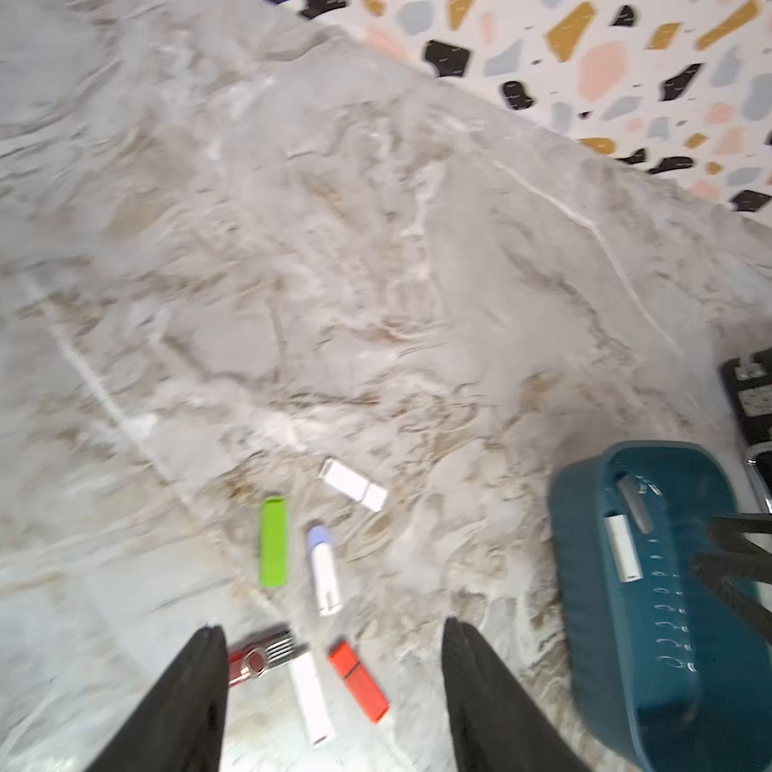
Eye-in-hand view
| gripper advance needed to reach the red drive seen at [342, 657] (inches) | 5.4 |
